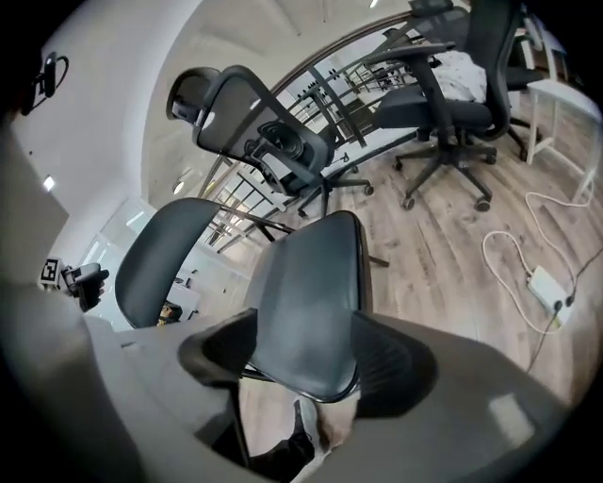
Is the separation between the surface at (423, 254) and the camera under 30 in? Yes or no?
yes
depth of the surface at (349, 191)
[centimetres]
Close to 106.6 cm.
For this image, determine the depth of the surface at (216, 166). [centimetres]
I'd say 148.4 cm.
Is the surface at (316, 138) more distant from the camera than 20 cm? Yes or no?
yes
